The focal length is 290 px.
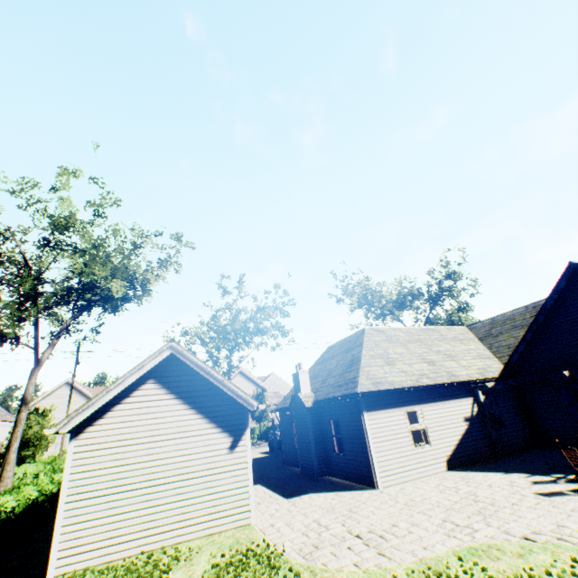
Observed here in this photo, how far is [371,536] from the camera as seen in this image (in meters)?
7.05

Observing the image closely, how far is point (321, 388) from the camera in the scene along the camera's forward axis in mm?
16000

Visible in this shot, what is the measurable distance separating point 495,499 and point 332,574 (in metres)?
5.77

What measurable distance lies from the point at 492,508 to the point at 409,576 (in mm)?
4322

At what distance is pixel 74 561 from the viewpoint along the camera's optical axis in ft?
24.0

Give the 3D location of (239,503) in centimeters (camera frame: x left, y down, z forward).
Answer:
(155, 674, 908)

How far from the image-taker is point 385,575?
17.6 ft

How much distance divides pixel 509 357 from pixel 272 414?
17325 millimetres

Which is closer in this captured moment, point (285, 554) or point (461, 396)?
point (285, 554)

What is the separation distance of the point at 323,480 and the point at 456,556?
8495 mm

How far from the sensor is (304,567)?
237 inches

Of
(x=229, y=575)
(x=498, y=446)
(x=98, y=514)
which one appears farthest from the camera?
(x=498, y=446)

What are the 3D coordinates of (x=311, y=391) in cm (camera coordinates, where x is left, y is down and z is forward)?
(-125, 580, 1634)

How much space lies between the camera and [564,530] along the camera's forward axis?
612 centimetres

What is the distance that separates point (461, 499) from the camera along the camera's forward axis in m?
8.66

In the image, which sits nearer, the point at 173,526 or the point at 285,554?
the point at 285,554

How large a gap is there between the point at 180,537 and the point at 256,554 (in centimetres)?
293

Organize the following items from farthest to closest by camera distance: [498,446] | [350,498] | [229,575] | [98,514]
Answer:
[498,446] → [350,498] → [98,514] → [229,575]

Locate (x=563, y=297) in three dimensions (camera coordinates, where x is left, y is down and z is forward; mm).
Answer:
(-13248, 415, 13969)

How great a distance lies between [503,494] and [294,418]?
1015 centimetres

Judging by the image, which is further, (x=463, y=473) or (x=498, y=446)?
(x=498, y=446)

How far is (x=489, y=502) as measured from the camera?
816 centimetres

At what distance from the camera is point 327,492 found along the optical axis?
11266mm
